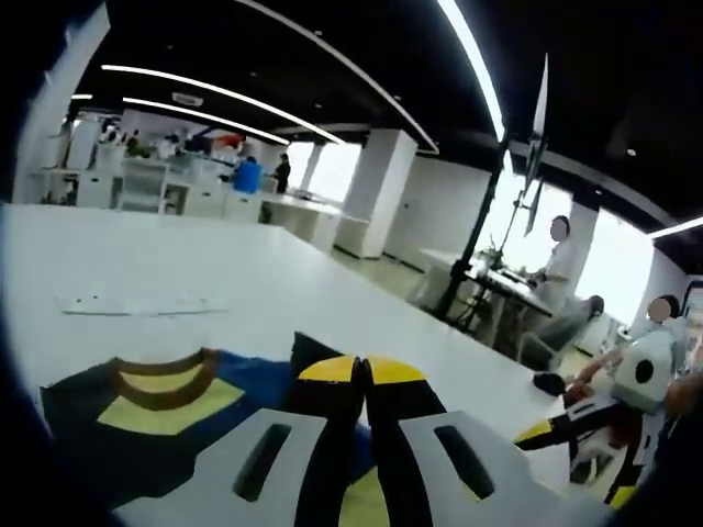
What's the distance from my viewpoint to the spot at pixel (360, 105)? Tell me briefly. The depth of the spot at pixel (360, 105) is 364.4 centimeters.
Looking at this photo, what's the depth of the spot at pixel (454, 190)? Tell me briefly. The depth of the spot at pixel (454, 190) is 444.9 centimeters.
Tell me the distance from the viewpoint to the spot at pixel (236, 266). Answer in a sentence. From where the picture was taken, the spot at pixel (236, 266) is about 47.4 centimeters away.
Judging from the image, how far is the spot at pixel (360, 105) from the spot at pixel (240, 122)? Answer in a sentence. As the crow flies, the spot at pixel (360, 105) to the spot at pixel (240, 122) is 377.2 centimeters.
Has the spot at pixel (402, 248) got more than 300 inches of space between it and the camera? no
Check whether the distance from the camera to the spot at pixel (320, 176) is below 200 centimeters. no
